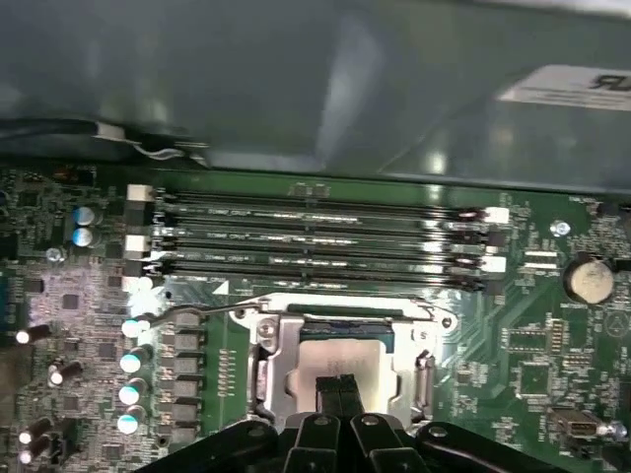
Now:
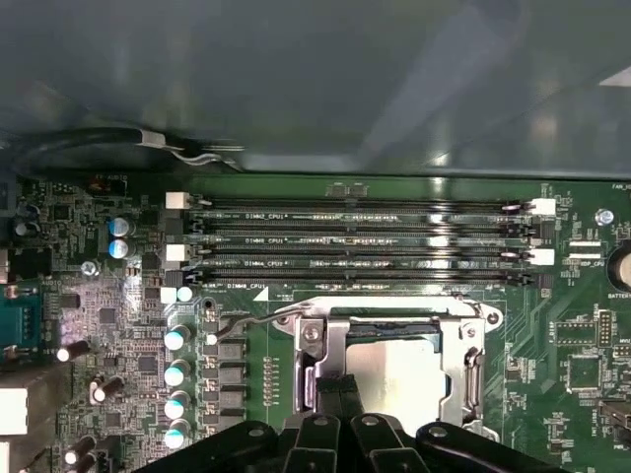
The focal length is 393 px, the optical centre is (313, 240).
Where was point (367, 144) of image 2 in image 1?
[317, 146]
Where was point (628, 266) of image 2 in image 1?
[580, 277]
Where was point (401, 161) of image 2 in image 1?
[357, 164]
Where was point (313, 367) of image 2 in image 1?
[266, 360]
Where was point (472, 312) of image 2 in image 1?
[426, 315]
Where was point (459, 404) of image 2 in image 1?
[409, 404]
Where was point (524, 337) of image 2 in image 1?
[476, 342]
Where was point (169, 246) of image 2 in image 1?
[129, 237]
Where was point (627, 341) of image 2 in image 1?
[578, 350]
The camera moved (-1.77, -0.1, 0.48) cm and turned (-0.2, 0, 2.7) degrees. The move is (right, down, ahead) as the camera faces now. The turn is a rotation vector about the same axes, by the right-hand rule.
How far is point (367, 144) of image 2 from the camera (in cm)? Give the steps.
Match in image 1: (317, 146)
Lens distortion: small
Corrected for the turn = (317, 146) rotated by (0.2, 0, -2.7) degrees = (313, 144)
Parallax in x = 313 − 367 = -54 px
Pixels from centre = 313 − 313 = 0 px
Depth = (focal length × move right − pixels from centre × move ahead) ÷ parallax = (393 × (-1.77) − 0 × 0.48) ÷ (-54) = (-695.61 − 0) ÷ (-54) = -695.61 ÷ (-54) = 12.9 cm
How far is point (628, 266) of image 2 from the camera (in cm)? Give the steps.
Match in image 1: (580, 277)
Lens distortion: small
Corrected for the turn = (580, 277) rotated by (0.2, 0, -2.7) degrees = (581, 263)
Parallax in x = 581 − 628 = -47 px
Pixels from centre = 581 − 313 = 268 px
Depth = (focal length × move right − pixels from centre × move ahead) ÷ parallax = (393 × (-1.77) − 268 × 0.48) ÷ (-47) = (-695.61 − 128.64) ÷ (-47) = -824.25 ÷ (-47) = 17.5 cm
